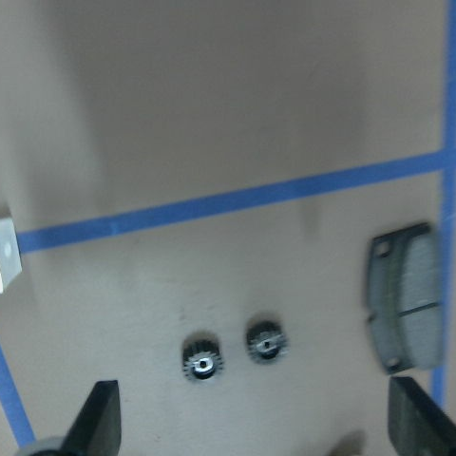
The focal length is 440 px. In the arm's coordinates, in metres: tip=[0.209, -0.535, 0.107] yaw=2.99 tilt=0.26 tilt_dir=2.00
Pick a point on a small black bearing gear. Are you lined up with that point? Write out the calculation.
Small black bearing gear: pixel (266, 339)
Spot straight below the gripper: (212, 272)
Gap right in the picture ≈ 0.033 m
Gap up in the picture ≈ -0.046 m
Picture right, in the arm's axes = (cos(yaw), sin(yaw)) = (cos(2.99), sin(2.99)) = (-0.989, 0.151)
Picture up, in the arm's axes = (-sin(yaw), cos(yaw)) = (-0.151, -0.989)
Move = gap right × picture right + gap up × picture up = 0.033 × (-0.989, 0.151) + (-0.046) × (-0.151, -0.989) = (-0.026, 0.050) m
New position = tip + move = (0.209, -0.535) + (-0.026, 0.050) = (0.183, -0.485) m
Distance to move = √((-0.026)² + 0.050²) = 0.056 m
Lined up (within 0.02 m)? 0.056 ≥ 0.02, so no
